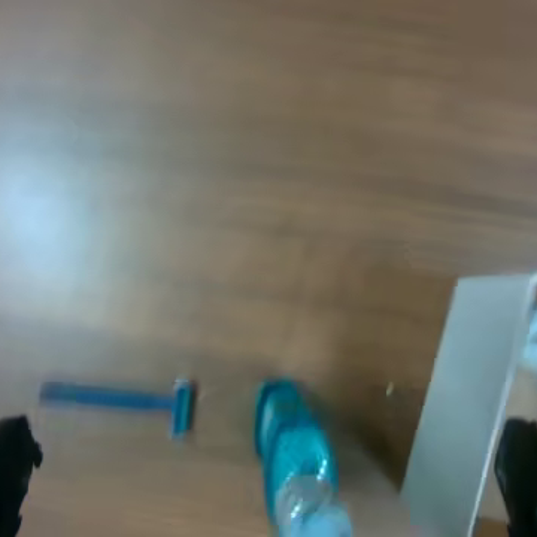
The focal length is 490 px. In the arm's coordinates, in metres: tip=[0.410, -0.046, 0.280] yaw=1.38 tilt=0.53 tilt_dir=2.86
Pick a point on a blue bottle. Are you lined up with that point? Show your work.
Blue bottle: at (290, 455)
Where the gripper would land: (246, 336)
Gap right in the picture ≈ 0.021 m
Gap up in the picture ≈ -0.052 m
Picture right, in the arm's axes = (cos(yaw), sin(yaw)) = (cos(1.38), sin(1.38)) = (0.190, 0.982)
Picture up, in the arm's axes = (-sin(yaw), cos(yaw)) = (-0.982, 0.190)
Move = gap right · picture right + gap up · picture up = 0.021 · (0.190, 0.982) + (-0.052) · (-0.982, 0.190) = (0.055, 0.011) m
New position = tip + move = (0.410, -0.046) + (0.055, 0.011) = (0.465, -0.035) m
Length of the move = √(0.055² + 0.011²) = 0.056 m
Lined up (within 0.02 m)? 0.056 ≥ 0.02, so no
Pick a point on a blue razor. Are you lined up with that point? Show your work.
Blue razor: at (118, 400)
Where the gripper would land: (246, 336)
Gap right in the picture ≈ -0.100 m
Gap up in the picture ≈ -0.051 m
Picture right, in the arm's axes = (cos(yaw), sin(yaw)) = (cos(1.38), sin(1.38)) = (0.190, 0.982)
Picture up, in the arm's axes = (-sin(yaw), cos(yaw)) = (-0.982, 0.190)
Move = gap right · picture right + gap up · picture up = -0.100 · (0.190, 0.982) + (-0.051) · (-0.982, 0.190) = (0.031, -0.108) m
New position = tip + move = (0.410, -0.046) + (0.031, -0.108) = (0.441, -0.154) m
Length of the move = √(0.031² + (-0.108)²) = 0.112 m
Lined up (within 0.02 m)? 0.112 ≥ 0.02, so no
